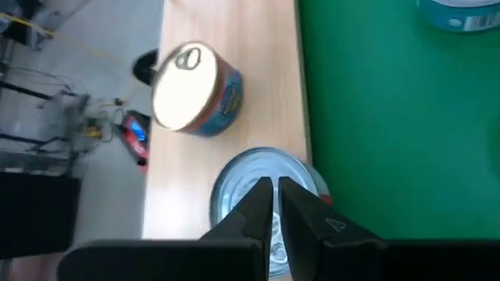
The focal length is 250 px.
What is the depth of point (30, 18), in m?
3.536
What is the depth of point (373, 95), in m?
0.219
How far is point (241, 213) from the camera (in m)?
0.071
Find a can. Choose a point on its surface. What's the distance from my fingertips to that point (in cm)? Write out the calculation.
Where the fingertips would meet: pixel (275, 187), depth ~ 11.0 cm
Can: pixel (197, 83), depth ~ 21.4 cm
Ahead = object depth - fingertip depth = 21.4 - 11.0 = 10.4 cm
Right of the fingertips ~ -5.7 cm
Down from the fingertips ~ -7.0 cm
Distance = sqrt(ahead**2 + right**2 + down**2) = sqrt(10.4**2 + (-5.7)**2 + (-7.0)**2) = 13.8 cm
